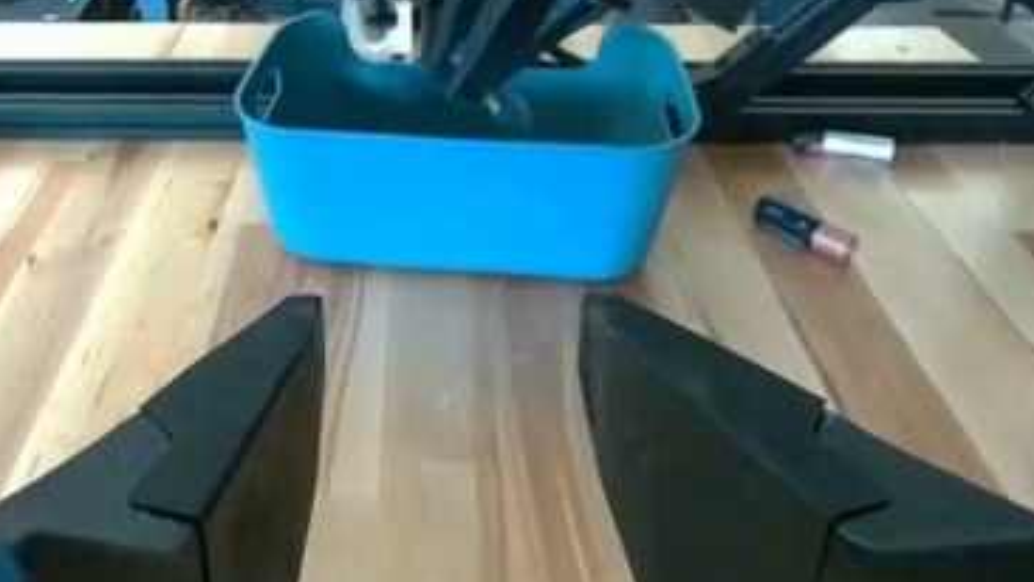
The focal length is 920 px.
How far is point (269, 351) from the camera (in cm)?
8.7
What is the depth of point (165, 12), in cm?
162.7
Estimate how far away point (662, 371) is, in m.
0.08
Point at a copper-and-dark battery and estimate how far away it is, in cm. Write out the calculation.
Position in the image: (781, 218)
Edge pixels: (755, 205), (851, 253)
Size in pixels = √((851 - 755)² + (253 - 205)²) = 107 px
Actual size ≈ 4.9 cm
Depth = focal length × actual size / size in pixels = 920 × 4.9 / 107 = 42.1 cm
